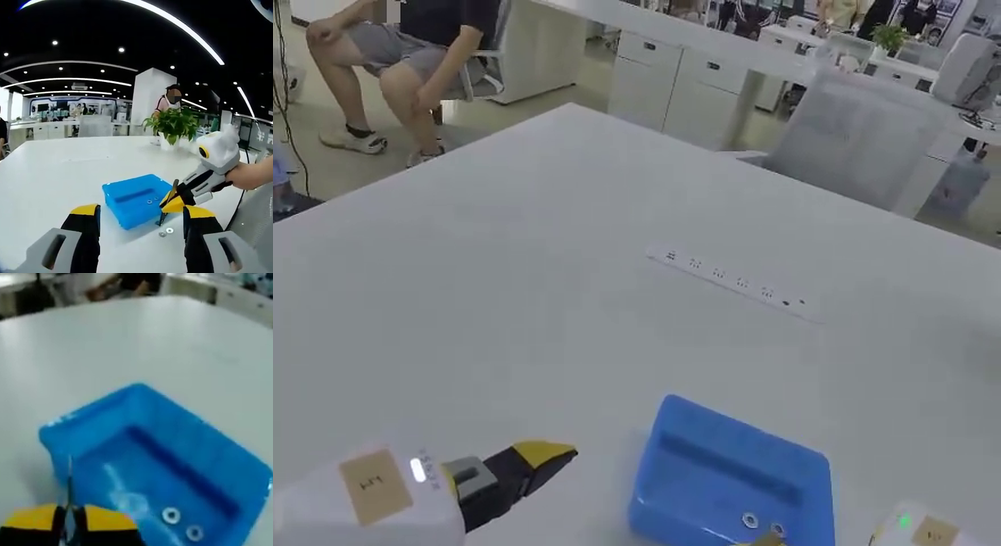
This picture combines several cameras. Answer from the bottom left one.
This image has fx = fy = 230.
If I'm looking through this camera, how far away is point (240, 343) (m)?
0.574 m
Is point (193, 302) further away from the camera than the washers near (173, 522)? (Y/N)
Y
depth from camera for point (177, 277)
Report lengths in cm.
264.3 cm
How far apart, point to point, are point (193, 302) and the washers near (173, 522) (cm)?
104.2 cm
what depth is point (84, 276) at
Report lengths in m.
3.807 m
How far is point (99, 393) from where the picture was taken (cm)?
30.9 cm
